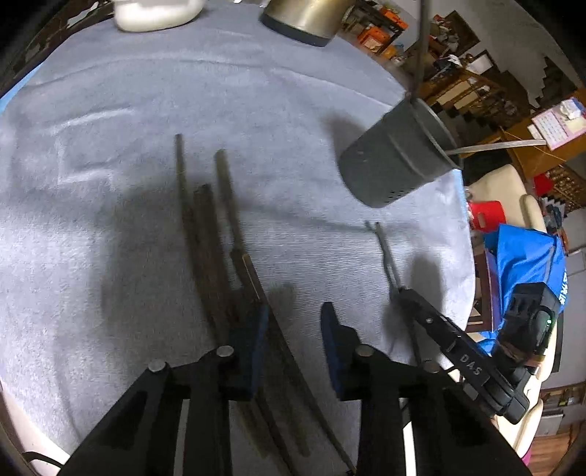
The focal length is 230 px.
Along the viewing direction, how far away is the spot at pixel (311, 117) in inches?
7.9 inches

Along the viewing direction, how far away is the spot at pixel (398, 427) in inches?
1.6 inches

Along the viewing direction, how far away is the spot at pixel (348, 160) in inches?
7.0 inches

Along the viewing direction, how far away is the spot at pixel (212, 307) in inches?
4.7 inches

Along the viewing direction, how far away is the spot at pixel (363, 331) in inches?
6.4 inches

Along the viewing direction, how far away is the spot at pixel (192, 83) in inches?
5.9 inches

how far the spot at pixel (212, 307) from the spot at pixel (192, 83)
In inches, please.
7.8 inches

